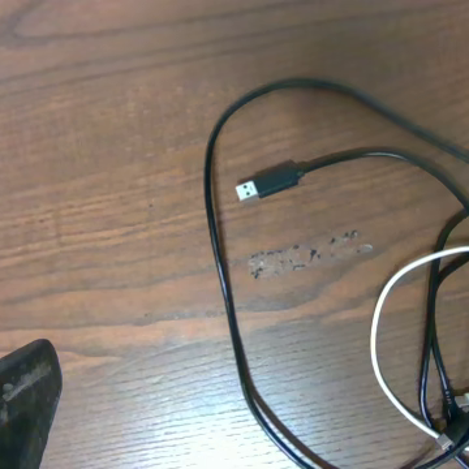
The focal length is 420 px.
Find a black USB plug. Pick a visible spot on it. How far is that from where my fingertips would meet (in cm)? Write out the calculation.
Where the fingertips would meet: at (263, 388), depth: about 9.5 cm
Black USB plug: at (282, 176), depth: about 28.1 cm
Forward = object depth - fingertip depth = 28.1 - 9.5 = 18.6 cm
Right of the fingertips: about 1.2 cm
Down from the fingertips: about -7.2 cm
Total distance = sqrt(forward^2 + right^2 + down^2) = sqrt(18.6^2 + 1.2^2 + (-7.2)^2) = 20.0 cm
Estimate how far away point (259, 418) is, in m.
0.274
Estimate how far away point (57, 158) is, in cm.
30.0
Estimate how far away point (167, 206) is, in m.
0.290
